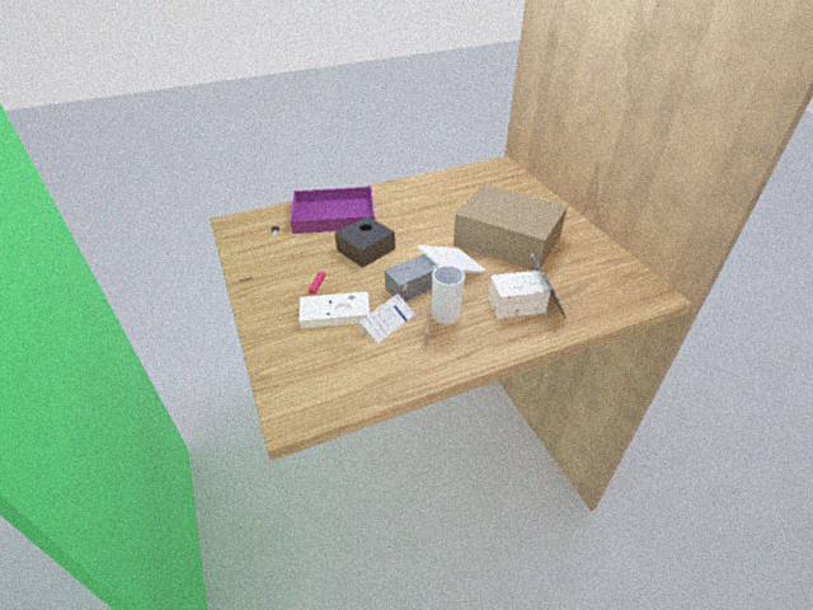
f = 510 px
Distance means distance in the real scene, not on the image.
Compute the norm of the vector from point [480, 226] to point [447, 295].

26 cm

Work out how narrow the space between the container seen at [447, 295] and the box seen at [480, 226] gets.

20 cm

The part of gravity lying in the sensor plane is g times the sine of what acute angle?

48 deg

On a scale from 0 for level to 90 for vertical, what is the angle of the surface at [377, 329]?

32 deg

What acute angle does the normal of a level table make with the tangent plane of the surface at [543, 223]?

90 deg

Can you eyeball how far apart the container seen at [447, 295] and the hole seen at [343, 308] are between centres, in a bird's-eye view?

21 cm

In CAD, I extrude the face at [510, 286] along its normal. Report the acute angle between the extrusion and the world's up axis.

0 deg

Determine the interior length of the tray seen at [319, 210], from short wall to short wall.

20 cm

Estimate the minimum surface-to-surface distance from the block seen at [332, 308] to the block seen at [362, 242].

11 cm

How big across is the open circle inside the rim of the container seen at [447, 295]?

6 cm

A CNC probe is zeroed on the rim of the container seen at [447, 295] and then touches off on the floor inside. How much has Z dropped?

10 cm

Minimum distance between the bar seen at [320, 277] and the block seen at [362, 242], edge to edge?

8 cm

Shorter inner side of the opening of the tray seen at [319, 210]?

14 cm

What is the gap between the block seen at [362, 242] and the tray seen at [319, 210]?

2 cm

